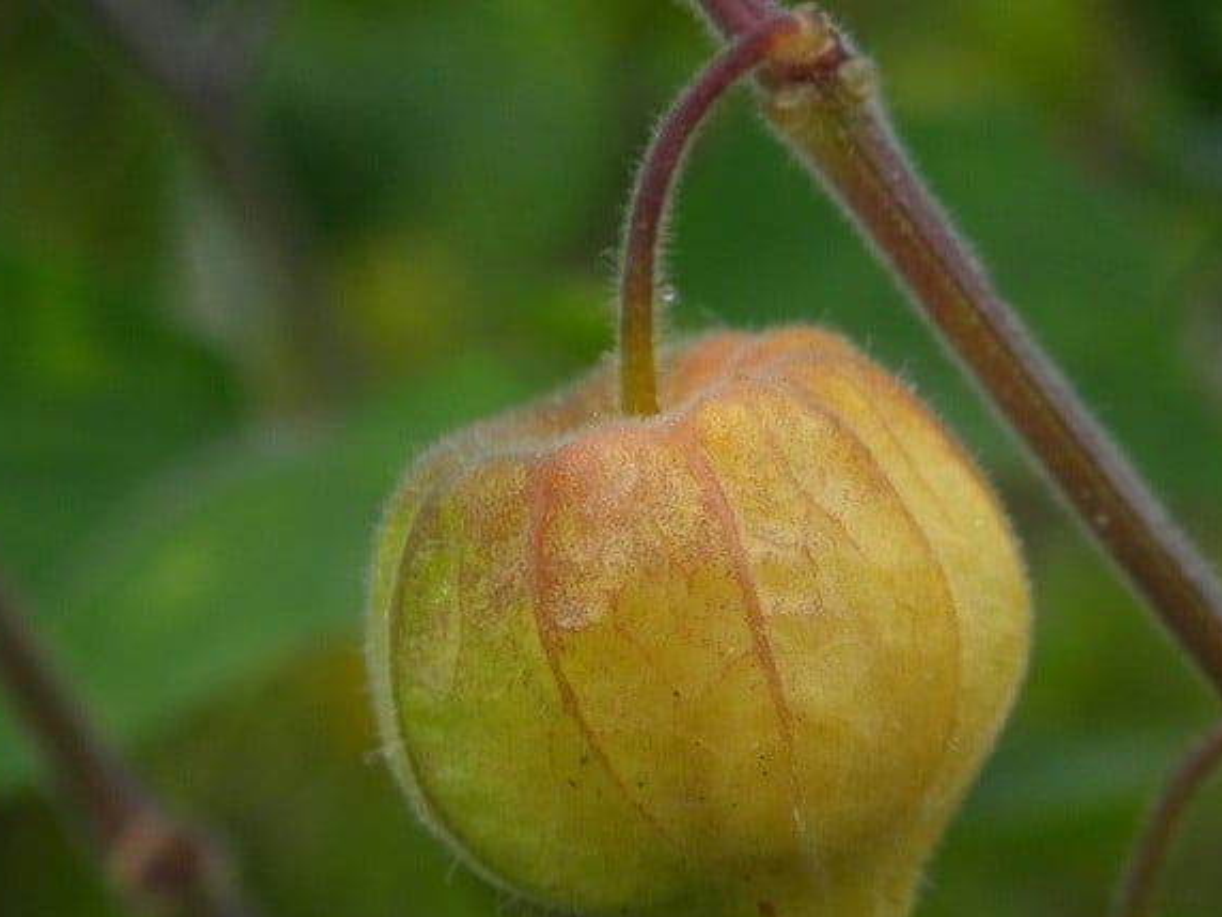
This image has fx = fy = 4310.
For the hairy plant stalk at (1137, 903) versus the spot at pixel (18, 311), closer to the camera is the hairy plant stalk at (1137, 903).
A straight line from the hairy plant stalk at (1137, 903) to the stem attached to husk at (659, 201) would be 49 mm long.
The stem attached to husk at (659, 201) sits 189 mm from the camera.
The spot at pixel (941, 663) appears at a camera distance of 189 mm.
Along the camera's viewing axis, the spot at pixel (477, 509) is 190 mm out.
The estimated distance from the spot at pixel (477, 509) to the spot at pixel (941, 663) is 22 mm.
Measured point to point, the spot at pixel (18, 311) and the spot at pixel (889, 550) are 126 mm apart.
